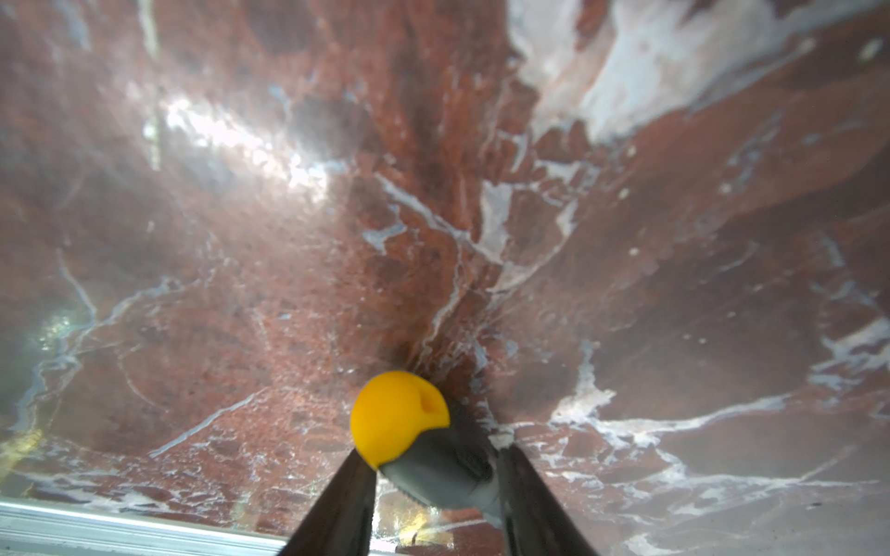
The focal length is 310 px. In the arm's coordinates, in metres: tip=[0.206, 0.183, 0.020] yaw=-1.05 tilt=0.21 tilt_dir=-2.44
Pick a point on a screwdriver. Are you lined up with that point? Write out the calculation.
Screwdriver: at (400, 418)
Where the gripper would land: (435, 410)
Error right in the image ≈ -0.010 m
Error up in the image ≈ 0.024 m, after correcting for the viewing angle (in raw pixels, the point is below the landing spot)
Image right, in the arm's axes = (cos(yaw), sin(yaw)) = (cos(-1.05), sin(-1.05)) = (0.498, -0.867)
Image up, in the arm's axes = (-sin(yaw), cos(yaw)) = (0.867, 0.498)
Move = error right × image right + error up × image up = -0.010 × (0.498, -0.867) + 0.024 × (0.867, 0.498) = (0.016, 0.021) m
Goal = tip + move = (0.206, 0.183) + (0.016, 0.021) = (0.222, 0.204) m
Length of the move = √(0.016² + 0.021²) = 0.026 m
Lined up (within 0.02 m)? 0.026 ≥ 0.02, so no
